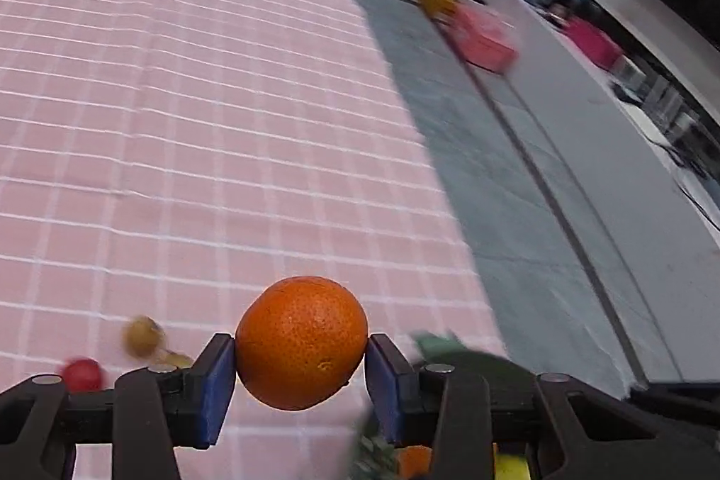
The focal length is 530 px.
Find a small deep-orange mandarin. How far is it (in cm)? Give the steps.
Position in the image: (301, 341)
Edges: (249, 393), (351, 292)
Apparent size = √((351 - 249)² + (393 - 292)²) = 144 px
Real size ≈ 4.1 cm
Depth = focal length × real size / apparent size = 530 × 4.1 / 144 = 15.1 cm
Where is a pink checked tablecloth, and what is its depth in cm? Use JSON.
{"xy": [132, 144], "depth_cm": 46.3}
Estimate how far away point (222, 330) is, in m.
0.37
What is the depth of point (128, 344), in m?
0.33
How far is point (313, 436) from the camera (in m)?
0.34
